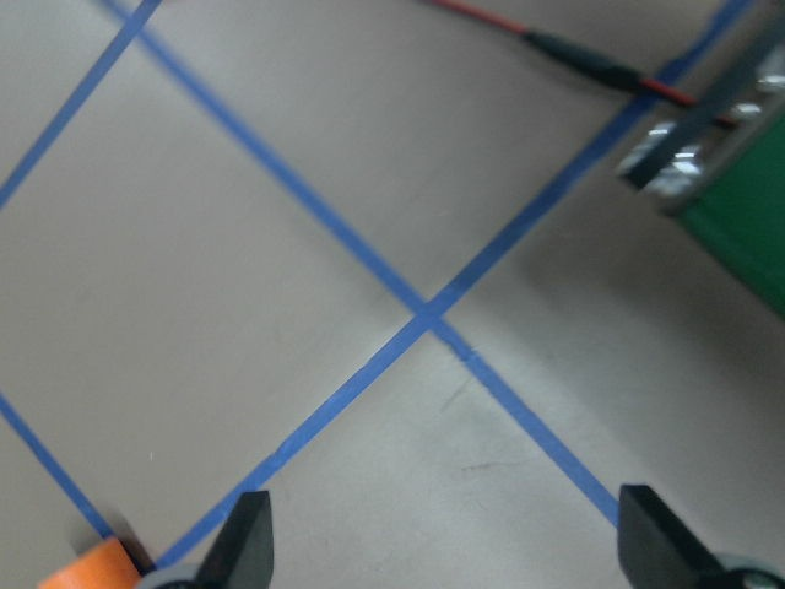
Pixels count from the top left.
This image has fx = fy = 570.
**Question:** left/right distance from the fingertips to the plain orange cylinder
Answer in m. A rough figure will do. Return JSON. Count left as positive.
**Answer:** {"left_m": 0.19}

**Question:** Tell me how far into the scene the plain orange cylinder sits, measured from the camera. Answer in m. A rough figure will do. Return JSON.
**Answer:** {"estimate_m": 0.34}

**Question:** In this wrist-cam shot, should you move up or down to point straight at the plain orange cylinder? Return JSON.
**Answer:** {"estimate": "down"}

